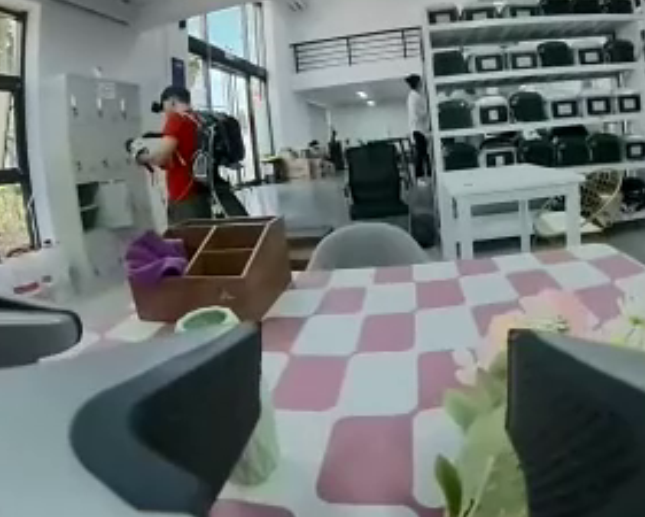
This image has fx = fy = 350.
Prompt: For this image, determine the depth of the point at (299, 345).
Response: 41.5 centimetres

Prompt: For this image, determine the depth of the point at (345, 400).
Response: 31.6 centimetres

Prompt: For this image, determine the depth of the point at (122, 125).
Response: 299.4 centimetres

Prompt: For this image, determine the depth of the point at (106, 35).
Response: 303.7 centimetres

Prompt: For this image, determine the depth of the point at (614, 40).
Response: 181.9 centimetres

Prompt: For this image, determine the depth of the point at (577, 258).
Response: 46.8 centimetres

